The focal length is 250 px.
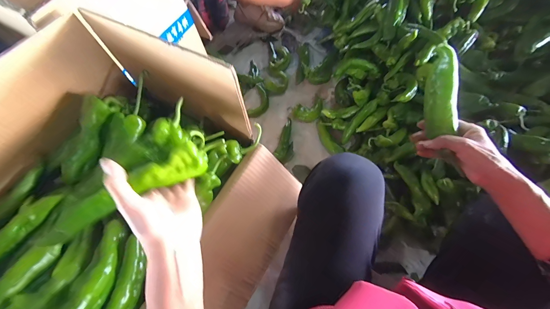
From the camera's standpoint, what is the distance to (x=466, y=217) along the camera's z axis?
436 mm

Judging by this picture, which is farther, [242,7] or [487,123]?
[242,7]

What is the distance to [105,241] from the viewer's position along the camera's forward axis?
0.392 meters

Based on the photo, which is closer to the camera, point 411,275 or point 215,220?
point 215,220

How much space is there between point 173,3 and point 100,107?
0.358 metres

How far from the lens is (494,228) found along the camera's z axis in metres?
0.410

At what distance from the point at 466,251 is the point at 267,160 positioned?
0.383 m

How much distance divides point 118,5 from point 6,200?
16.85 inches

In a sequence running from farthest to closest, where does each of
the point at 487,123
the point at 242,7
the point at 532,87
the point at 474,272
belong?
1. the point at 242,7
2. the point at 532,87
3. the point at 487,123
4. the point at 474,272

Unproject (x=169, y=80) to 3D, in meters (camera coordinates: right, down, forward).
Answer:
(-0.189, -0.134, 0.446)

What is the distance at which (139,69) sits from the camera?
1.581 feet

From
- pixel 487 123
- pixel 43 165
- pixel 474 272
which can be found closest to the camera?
pixel 474 272

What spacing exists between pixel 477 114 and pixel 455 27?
0.274 metres

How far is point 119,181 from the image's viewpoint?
0.285m

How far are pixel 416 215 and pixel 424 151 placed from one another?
0.975 ft

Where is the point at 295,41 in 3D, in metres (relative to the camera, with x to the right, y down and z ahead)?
(0.090, -0.504, 1.103)

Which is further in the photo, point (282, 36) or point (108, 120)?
point (282, 36)

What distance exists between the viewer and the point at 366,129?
796 millimetres

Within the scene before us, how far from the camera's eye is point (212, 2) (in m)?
1.029

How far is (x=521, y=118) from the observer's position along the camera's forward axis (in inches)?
24.75

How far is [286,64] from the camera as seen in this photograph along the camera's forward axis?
3.524ft

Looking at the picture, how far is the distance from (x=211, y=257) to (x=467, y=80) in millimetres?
829

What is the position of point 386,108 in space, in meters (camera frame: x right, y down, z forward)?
(0.354, -0.145, 0.784)
